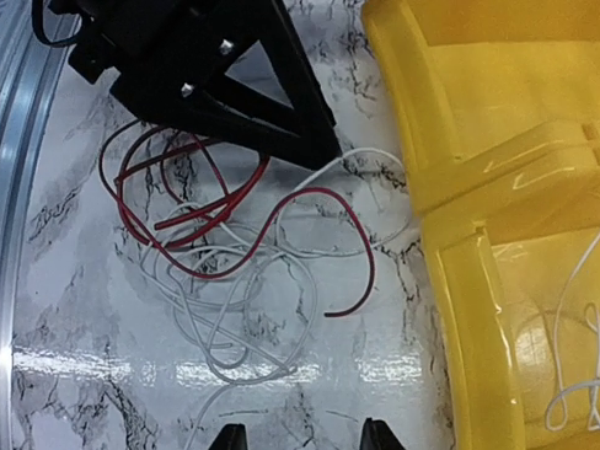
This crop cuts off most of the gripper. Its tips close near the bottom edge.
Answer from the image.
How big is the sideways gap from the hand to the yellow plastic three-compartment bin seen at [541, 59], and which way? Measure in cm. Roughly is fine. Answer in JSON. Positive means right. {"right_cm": 15}
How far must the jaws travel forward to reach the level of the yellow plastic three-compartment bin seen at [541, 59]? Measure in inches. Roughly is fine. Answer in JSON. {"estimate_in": 7}
